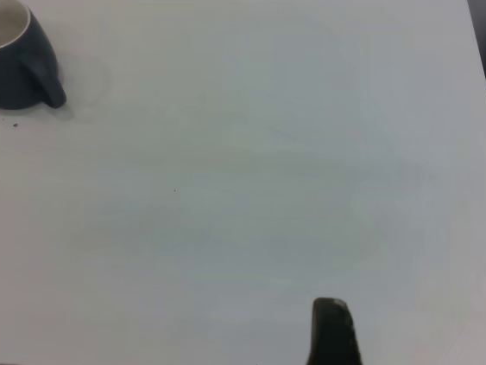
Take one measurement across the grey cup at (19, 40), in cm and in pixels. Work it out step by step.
Physical size ≈ 11.0 cm
Endpoints: (19, 2), (19, 109)
Size in pixels = 109 − 2 = 107 px
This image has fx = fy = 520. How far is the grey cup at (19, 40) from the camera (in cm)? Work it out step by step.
Distance = focal length × physical size / size in pixels = 520 × 11.0 / 107 = 53.5 cm
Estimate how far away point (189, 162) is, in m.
0.54
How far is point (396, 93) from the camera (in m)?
0.59
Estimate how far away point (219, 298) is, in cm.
47.3
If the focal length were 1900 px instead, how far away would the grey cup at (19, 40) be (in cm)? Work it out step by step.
Distance = focal length × physical size / size in pixels = 1900 × 11.0 / 107 = 195.3 cm
